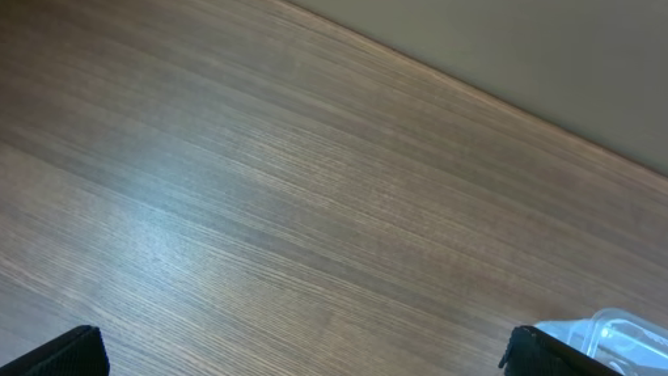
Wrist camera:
What's the depth of the point at [501, 165] in this frame? Answer in m.
Answer:
0.455
Tell me if the point at [442, 79] is beyond 0.2 metres from the camera.
Answer:
yep
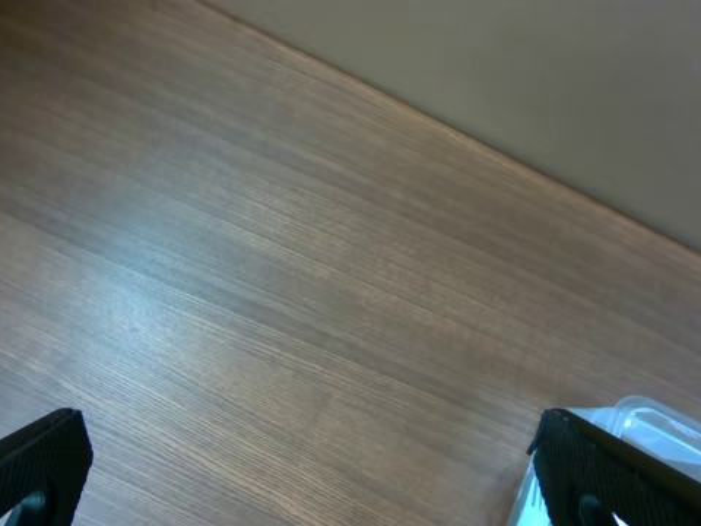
What's the depth of the point at [203, 458] in this frame? Answer in m.
Answer:
0.369
Tell me if the point at [241, 238] is beyond 0.2 metres from the camera.
Answer:
yep
